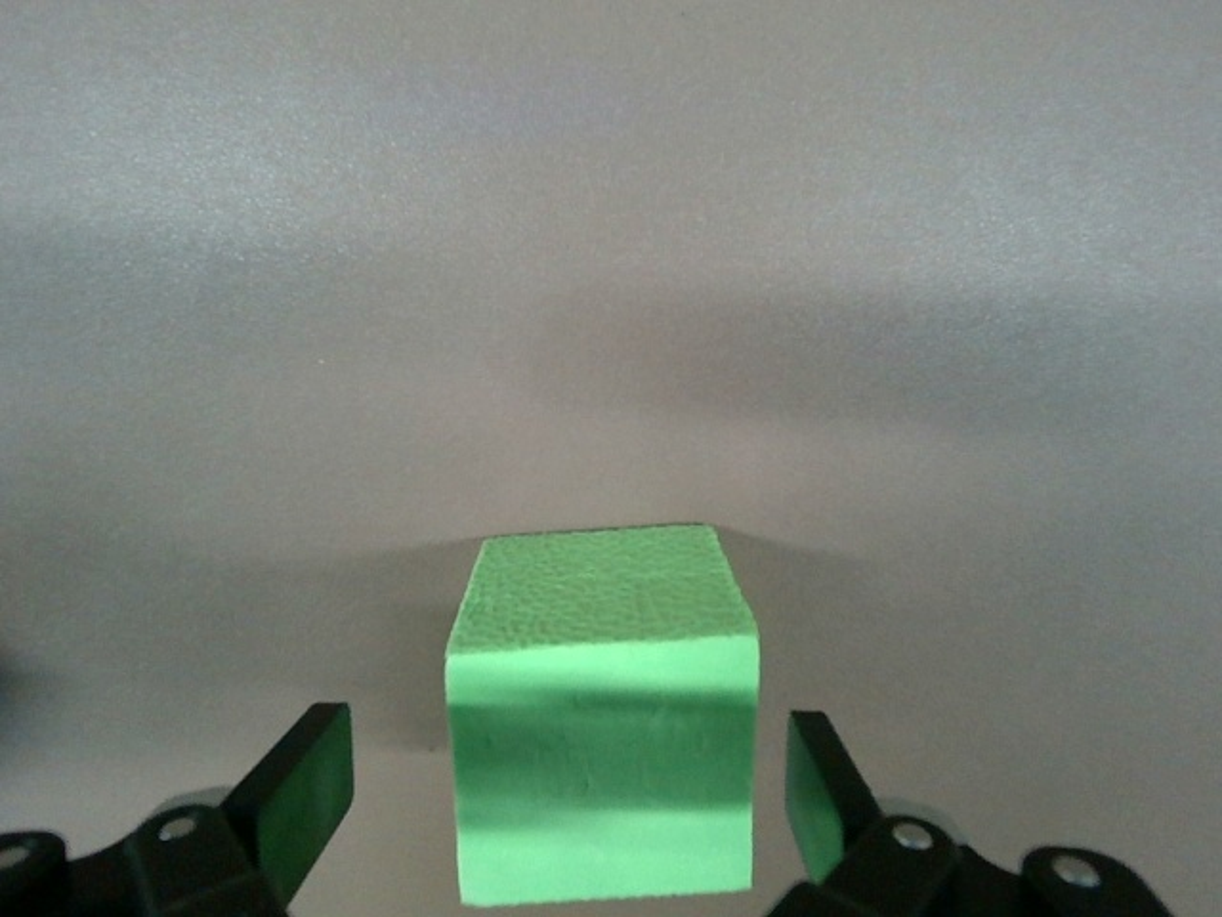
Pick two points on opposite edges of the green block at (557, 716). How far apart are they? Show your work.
True size ≈ 5.8 cm
Endpoints: (450, 723), (755, 705)
Size in the image = √((755 − 450)² + (723 − 705)²) = 306 px
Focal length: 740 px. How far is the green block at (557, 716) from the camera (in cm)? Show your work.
Depth = focal length × true size ÷ size in the image = 740 × 5.8 ÷ 306 = 14.0 cm
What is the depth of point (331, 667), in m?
0.20
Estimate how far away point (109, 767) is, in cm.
20.8
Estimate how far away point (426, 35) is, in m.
0.16
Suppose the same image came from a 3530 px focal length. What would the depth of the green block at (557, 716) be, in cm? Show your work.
Depth = focal length × true size ÷ size in the image = 3530 × 5.8 ÷ 306 = 66.9 cm
